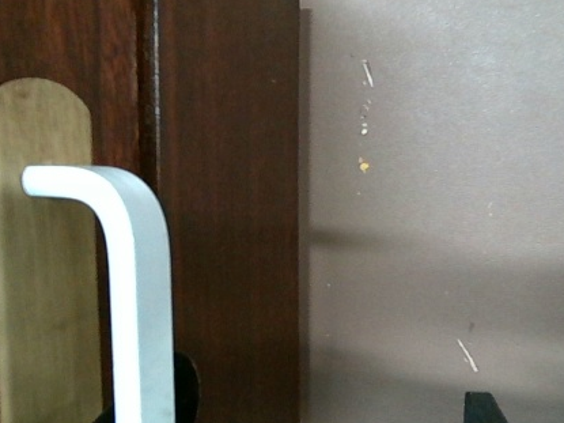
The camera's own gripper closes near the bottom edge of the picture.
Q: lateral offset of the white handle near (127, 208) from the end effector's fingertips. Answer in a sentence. The arm's lateral step to align the jaws with the white handle near (127, 208) is 39 millimeters left.
